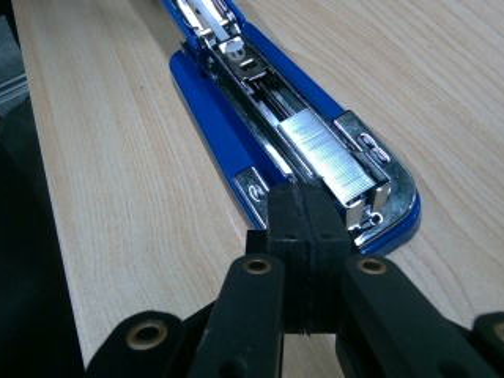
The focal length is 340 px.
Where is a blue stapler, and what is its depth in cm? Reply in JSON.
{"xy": [284, 137], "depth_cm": 11.2}
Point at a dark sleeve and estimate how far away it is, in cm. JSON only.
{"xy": [2, 318], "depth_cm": 13.9}
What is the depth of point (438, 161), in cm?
13.4
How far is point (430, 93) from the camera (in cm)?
15.0
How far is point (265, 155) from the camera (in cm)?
12.1
